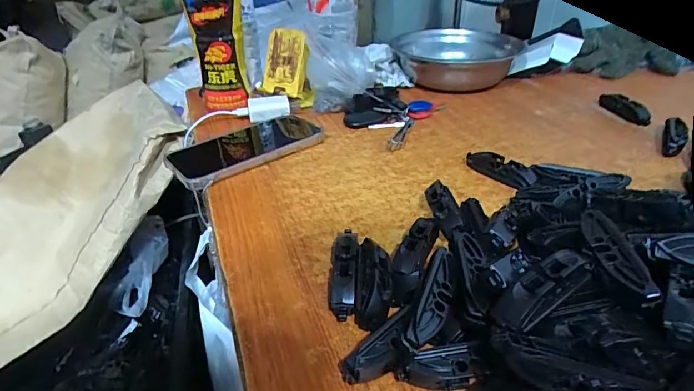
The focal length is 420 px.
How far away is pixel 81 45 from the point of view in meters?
1.253

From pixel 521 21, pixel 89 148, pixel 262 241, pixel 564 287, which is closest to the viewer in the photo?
pixel 564 287

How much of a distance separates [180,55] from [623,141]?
1219 millimetres

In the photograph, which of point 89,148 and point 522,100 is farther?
point 89,148

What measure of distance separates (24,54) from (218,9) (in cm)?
103.1

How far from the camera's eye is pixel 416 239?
0.315 metres

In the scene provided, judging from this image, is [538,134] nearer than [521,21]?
Yes

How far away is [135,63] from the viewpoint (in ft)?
4.254

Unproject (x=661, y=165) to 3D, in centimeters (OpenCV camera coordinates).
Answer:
(31.8, -3.0, 42.7)

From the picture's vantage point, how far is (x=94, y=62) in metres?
1.262

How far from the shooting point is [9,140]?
3.997 feet

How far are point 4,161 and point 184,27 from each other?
618 millimetres

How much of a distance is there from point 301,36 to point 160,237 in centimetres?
47.8

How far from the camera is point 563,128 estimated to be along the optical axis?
1.670 feet

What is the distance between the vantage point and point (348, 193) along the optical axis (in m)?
0.404

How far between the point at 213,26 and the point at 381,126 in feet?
0.785

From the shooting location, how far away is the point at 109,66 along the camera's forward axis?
4.070ft

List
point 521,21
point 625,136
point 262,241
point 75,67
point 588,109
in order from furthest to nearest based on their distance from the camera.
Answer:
point 75,67, point 521,21, point 588,109, point 625,136, point 262,241

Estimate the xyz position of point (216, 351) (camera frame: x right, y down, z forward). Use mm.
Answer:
(-202, 241, 652)

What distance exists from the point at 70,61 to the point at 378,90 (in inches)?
47.02

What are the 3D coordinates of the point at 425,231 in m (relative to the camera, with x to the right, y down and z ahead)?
(0.060, 0.028, 0.323)

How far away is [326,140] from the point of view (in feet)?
1.647

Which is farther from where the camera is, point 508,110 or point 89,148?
point 89,148
